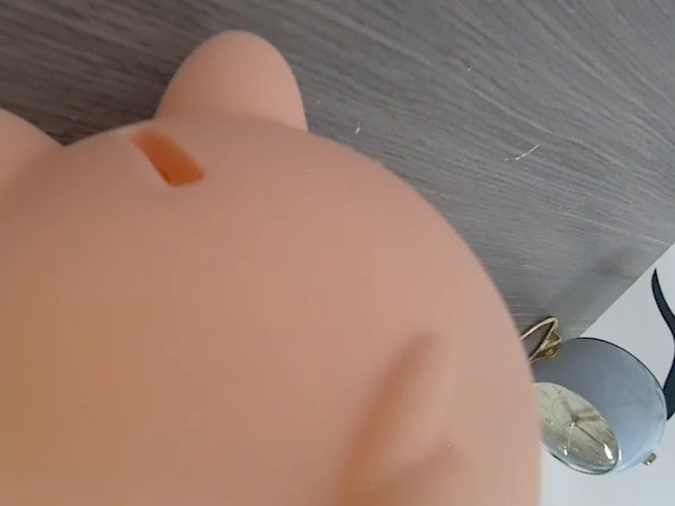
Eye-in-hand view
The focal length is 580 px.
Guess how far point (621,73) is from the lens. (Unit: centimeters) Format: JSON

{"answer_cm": 27}

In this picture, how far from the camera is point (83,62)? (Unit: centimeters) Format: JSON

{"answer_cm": 11}

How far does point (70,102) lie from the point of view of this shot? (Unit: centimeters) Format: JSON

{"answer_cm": 12}

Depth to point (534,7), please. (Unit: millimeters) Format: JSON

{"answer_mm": 201}

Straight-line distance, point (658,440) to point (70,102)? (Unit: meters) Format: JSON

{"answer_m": 0.45}

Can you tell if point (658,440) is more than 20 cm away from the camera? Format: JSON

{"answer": true}

